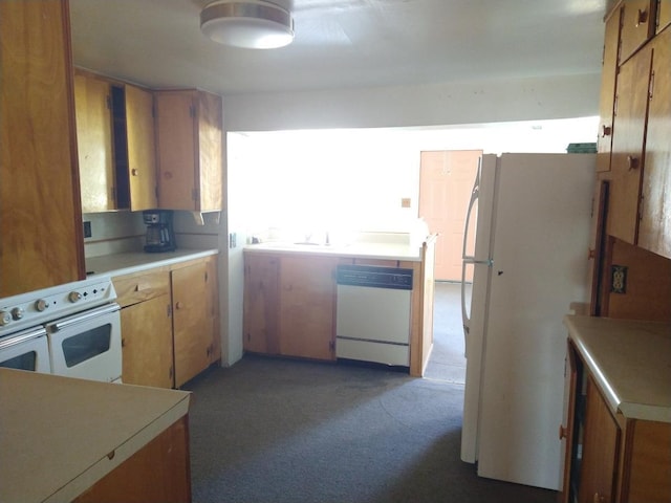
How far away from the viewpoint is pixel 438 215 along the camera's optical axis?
687 centimetres

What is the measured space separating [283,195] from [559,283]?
3.29m

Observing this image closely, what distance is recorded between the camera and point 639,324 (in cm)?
183

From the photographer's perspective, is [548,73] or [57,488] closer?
[57,488]

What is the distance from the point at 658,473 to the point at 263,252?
10.0 ft

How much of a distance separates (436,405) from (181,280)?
6.48 feet

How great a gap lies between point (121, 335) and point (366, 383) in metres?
1.75

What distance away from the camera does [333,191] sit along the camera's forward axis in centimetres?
543

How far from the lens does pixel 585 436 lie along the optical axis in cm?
171

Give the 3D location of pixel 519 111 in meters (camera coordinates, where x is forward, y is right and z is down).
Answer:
(2.89, 1.18, -0.90)

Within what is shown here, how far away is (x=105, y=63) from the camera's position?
2.63m

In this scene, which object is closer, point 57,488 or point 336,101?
point 57,488

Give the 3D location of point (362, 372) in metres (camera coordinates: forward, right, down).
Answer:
(3.61, 0.21, 0.97)

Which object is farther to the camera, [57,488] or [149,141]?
[149,141]

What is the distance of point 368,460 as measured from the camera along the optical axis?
2.43 meters

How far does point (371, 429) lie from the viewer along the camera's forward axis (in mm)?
2752

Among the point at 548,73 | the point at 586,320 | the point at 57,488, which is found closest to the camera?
the point at 57,488

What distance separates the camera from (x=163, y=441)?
3.49 ft

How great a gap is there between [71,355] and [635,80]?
109 inches

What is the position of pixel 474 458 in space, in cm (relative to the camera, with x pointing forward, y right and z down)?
(240, 74, 110)

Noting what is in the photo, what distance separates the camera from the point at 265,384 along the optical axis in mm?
3381

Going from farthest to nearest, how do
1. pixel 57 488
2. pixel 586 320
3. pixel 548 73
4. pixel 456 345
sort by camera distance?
1. pixel 456 345
2. pixel 548 73
3. pixel 586 320
4. pixel 57 488

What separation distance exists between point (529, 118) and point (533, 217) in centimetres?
105
